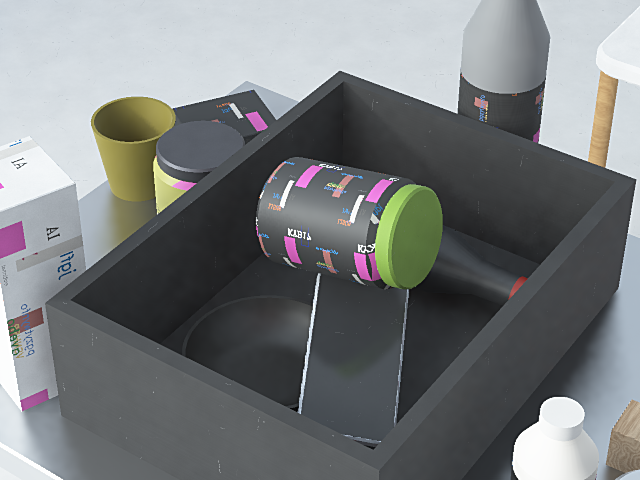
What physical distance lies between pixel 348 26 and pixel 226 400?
2.157 meters

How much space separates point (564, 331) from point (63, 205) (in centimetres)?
42.5

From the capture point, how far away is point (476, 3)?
3226 mm

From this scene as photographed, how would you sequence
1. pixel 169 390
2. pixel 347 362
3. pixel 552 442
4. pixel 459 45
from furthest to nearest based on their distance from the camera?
pixel 459 45
pixel 347 362
pixel 169 390
pixel 552 442

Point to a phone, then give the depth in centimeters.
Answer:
[354,358], 120.2 centimeters

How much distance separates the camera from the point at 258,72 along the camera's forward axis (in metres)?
3.008

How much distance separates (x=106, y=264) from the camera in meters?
1.177

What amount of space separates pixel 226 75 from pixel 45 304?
1895mm

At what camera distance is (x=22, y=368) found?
119.4cm

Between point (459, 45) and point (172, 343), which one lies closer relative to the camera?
point (172, 343)

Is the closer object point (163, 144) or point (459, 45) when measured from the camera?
point (163, 144)

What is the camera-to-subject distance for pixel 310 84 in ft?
9.758

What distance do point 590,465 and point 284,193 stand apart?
33.0cm

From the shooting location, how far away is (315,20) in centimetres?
316.8

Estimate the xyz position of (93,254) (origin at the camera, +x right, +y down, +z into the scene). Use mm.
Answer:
(-207, 13, 1377)

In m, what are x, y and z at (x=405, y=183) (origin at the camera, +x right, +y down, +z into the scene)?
(0.067, -0.044, 1.186)

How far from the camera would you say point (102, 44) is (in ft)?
10.136

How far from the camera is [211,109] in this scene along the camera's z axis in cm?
151.3
